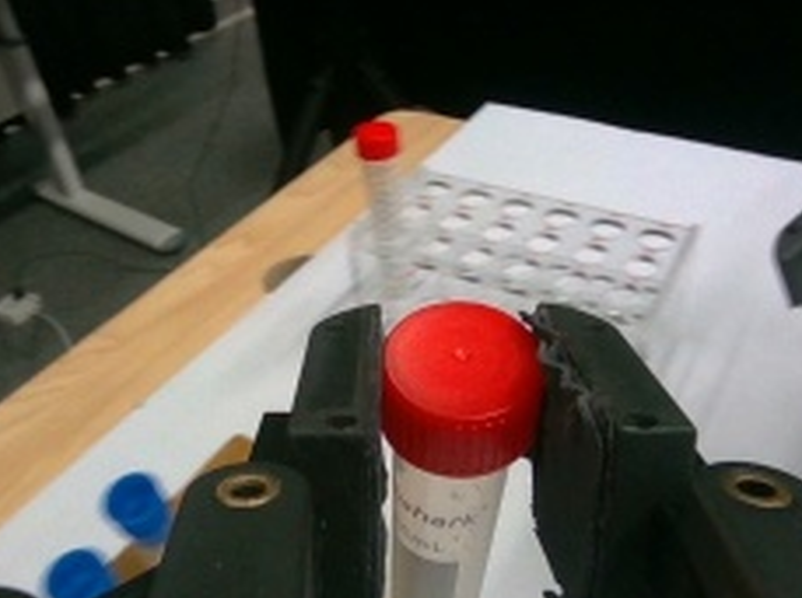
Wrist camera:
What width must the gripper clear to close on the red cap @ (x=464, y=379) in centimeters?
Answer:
1.8 cm
